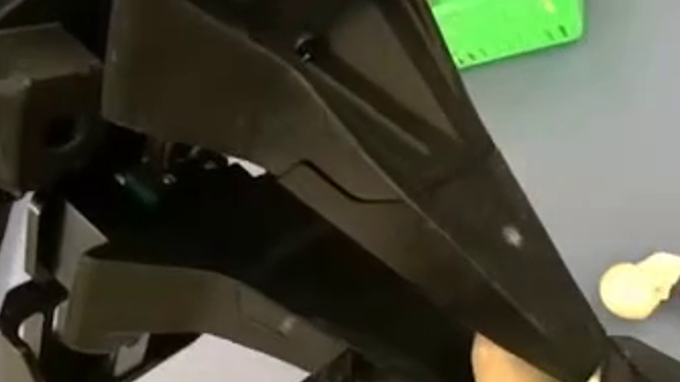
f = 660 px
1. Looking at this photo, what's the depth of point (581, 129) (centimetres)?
30.2
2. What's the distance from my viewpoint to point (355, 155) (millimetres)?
91
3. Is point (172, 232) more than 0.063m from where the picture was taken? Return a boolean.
True
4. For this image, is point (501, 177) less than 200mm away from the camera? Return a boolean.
True
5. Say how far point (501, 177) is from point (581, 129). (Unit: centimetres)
21.7
